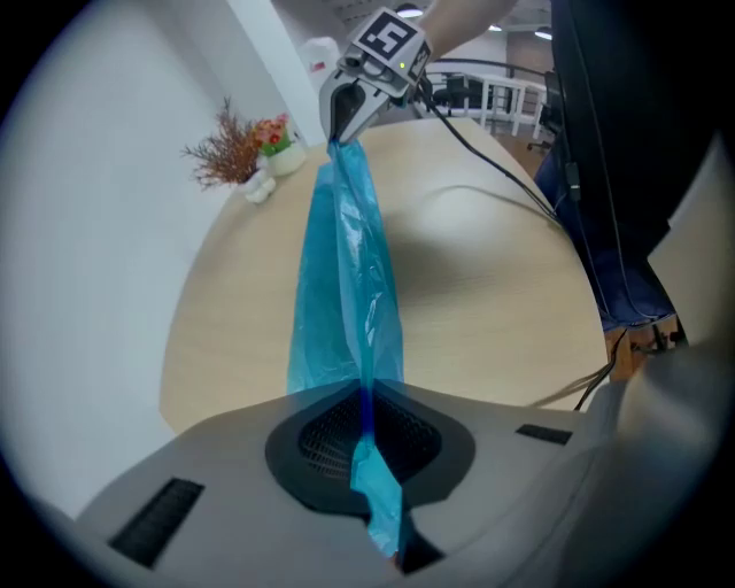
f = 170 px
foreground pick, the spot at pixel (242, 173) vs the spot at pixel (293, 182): The spot at pixel (242, 173)
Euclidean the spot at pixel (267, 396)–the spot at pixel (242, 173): 21.7 inches
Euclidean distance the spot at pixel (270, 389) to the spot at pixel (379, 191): 16.2 inches
